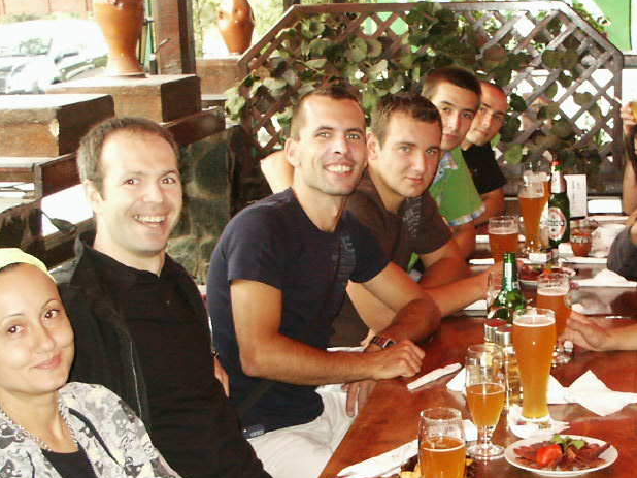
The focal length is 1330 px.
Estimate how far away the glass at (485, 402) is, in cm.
245.0
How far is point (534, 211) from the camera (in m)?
4.17
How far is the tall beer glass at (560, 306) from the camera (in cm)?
309.7
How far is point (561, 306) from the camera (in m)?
3.06
